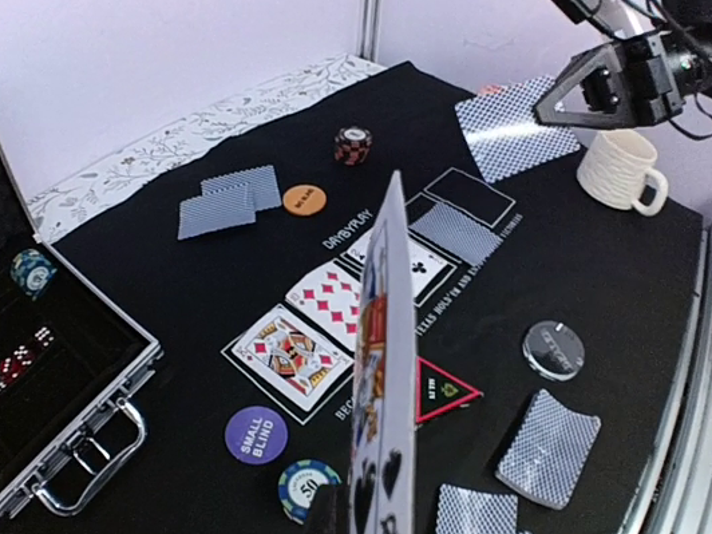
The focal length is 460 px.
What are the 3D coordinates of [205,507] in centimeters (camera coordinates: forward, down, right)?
(27.6, 16.8, -10.4)

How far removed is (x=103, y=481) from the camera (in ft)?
0.89

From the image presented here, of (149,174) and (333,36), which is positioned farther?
(333,36)

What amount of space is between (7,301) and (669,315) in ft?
2.29

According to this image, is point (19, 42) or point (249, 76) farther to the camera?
point (249, 76)

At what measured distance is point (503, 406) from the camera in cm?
35.0

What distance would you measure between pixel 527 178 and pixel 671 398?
0.34m

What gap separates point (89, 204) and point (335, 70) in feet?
1.62

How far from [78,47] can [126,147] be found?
6.53 inches

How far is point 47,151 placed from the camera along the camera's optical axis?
0.47 metres

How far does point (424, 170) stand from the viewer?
1.856ft

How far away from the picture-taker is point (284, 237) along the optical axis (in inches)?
18.22

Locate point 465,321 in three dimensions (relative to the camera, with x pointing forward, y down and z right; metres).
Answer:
(0.407, 0.050, 0.100)

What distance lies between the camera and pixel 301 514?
0.838ft

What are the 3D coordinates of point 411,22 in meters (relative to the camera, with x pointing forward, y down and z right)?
(0.782, -0.467, 0.108)

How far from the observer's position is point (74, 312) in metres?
0.35

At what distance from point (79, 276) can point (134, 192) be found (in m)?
0.17

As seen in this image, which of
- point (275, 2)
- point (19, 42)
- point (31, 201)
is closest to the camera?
point (19, 42)

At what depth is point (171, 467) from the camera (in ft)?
0.96

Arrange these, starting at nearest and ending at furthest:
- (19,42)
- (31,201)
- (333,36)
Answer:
(19,42), (31,201), (333,36)

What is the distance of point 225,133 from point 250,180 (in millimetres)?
153

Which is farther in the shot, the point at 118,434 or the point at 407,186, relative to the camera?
the point at 407,186

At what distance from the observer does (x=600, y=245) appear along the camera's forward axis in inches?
19.63
